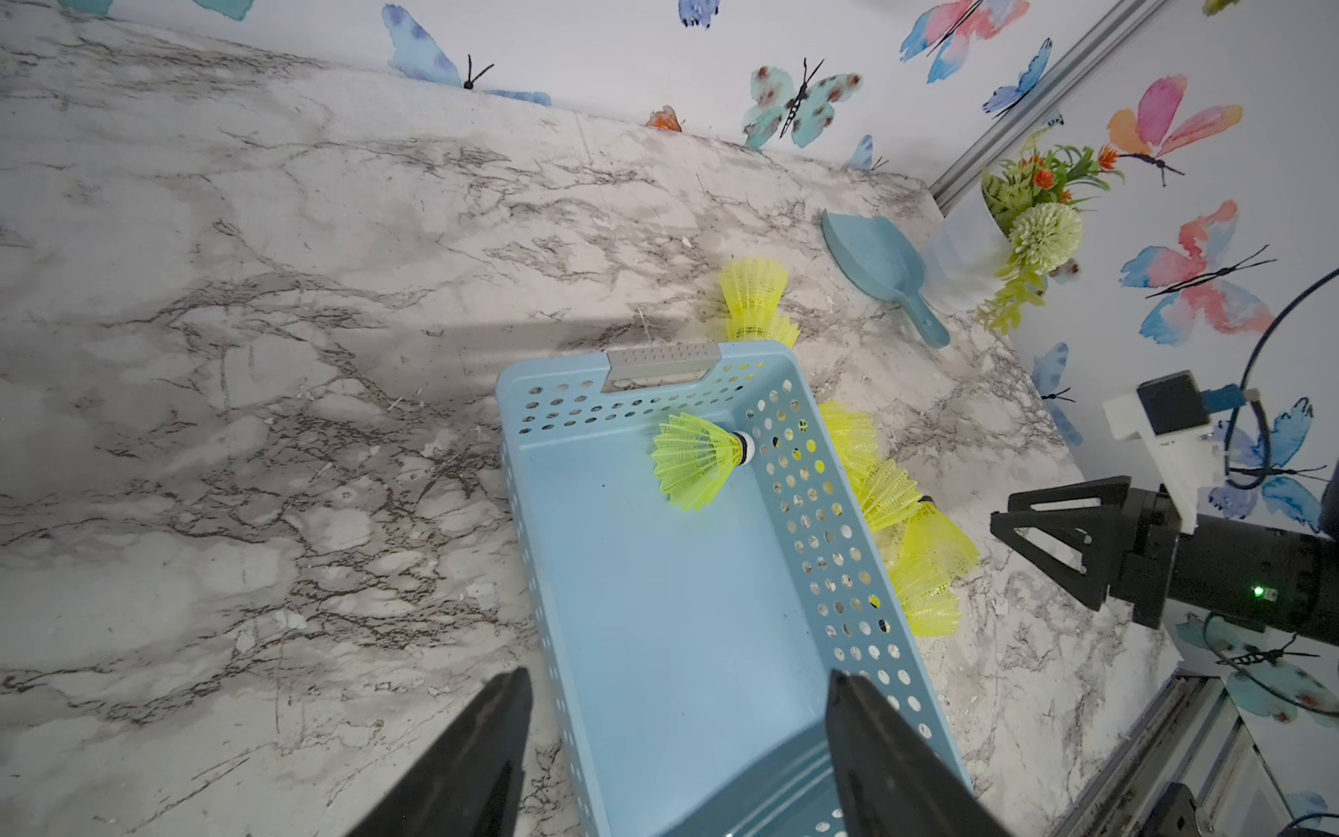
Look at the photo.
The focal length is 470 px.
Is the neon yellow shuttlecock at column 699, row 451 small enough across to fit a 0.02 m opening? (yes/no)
No
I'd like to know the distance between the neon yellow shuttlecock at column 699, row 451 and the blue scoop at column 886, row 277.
0.391 m
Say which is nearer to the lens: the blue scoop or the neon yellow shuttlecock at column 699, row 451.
The neon yellow shuttlecock
